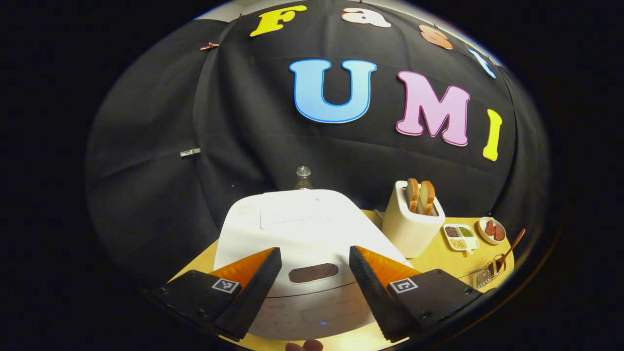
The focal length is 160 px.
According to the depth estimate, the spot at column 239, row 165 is 0.655 m from the camera.
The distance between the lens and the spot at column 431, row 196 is 0.260 m.
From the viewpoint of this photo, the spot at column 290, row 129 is 0.554 m away.
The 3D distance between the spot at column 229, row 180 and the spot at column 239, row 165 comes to 0.112 m.
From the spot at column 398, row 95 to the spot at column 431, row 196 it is 0.415 m.
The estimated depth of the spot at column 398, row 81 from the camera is 0.397 m.
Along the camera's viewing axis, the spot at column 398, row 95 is 0.421 m out.
